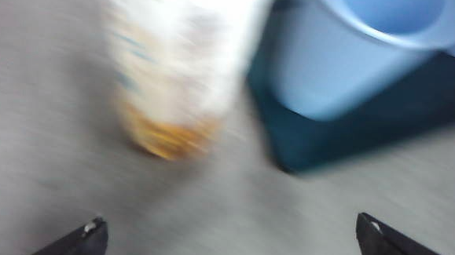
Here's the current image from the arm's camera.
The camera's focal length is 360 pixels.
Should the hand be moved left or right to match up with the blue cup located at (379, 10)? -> right
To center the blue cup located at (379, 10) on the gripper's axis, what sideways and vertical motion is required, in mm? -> right: 97 mm, then up: 68 mm
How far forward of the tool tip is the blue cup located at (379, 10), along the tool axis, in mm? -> 150 mm
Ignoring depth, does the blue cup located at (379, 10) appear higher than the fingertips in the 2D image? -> yes
